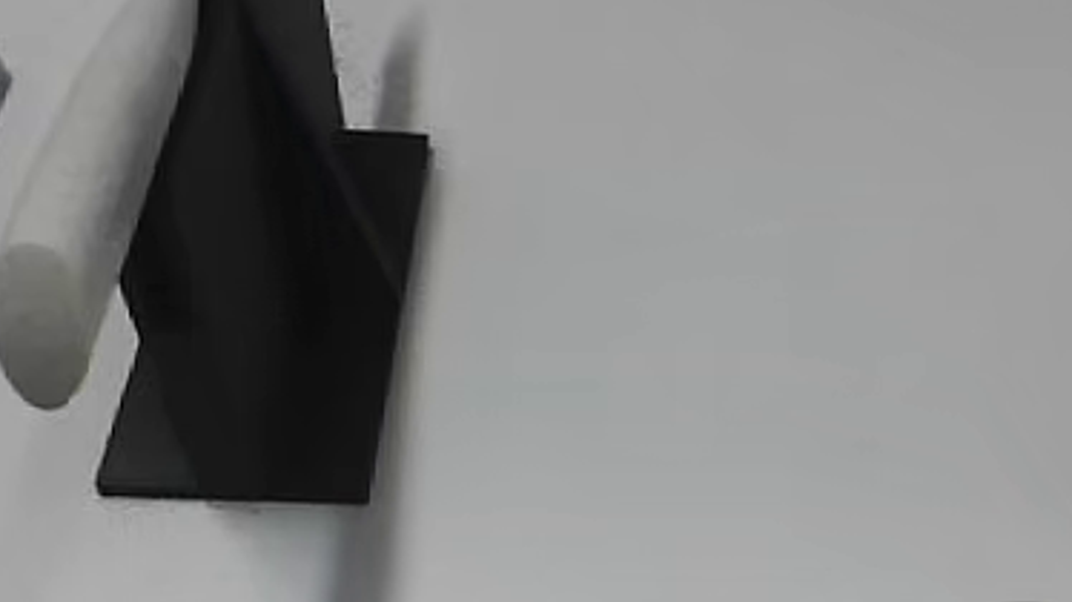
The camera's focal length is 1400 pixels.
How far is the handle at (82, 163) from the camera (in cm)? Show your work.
Real size ≈ 2.2 cm
Opposite edges: (38, 149), (147, 185)
Apparent size = √((147 - 38)² + (185 - 149)²) = 115 px
Depth = focal length · real size / apparent size = 1400 · 2.2 / 115 = 26.8 cm
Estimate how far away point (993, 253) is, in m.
0.479
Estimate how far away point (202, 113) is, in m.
0.336
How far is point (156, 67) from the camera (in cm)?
31.4
